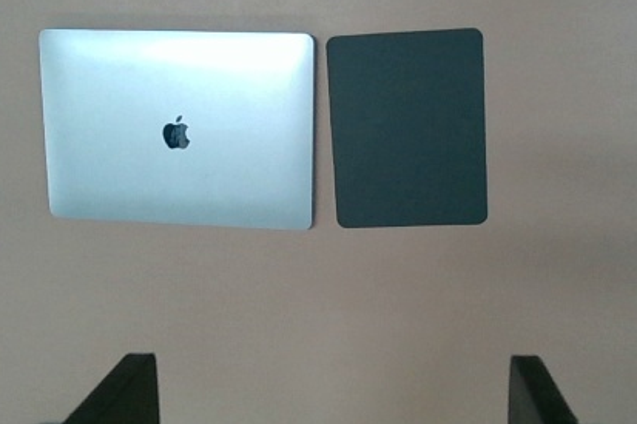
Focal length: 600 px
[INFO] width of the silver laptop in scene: 21.1 cm
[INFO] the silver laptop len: 30.3 cm
